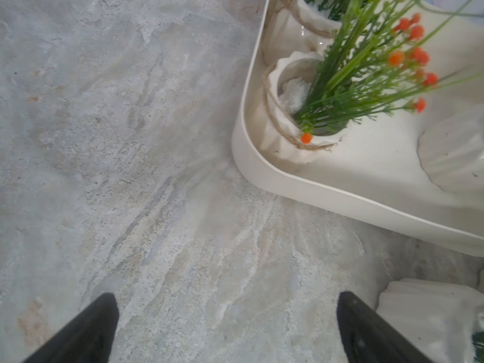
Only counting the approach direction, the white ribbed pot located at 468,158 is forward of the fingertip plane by 17.2 centimeters.
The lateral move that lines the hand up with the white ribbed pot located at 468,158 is 27.1 centimeters to the right.
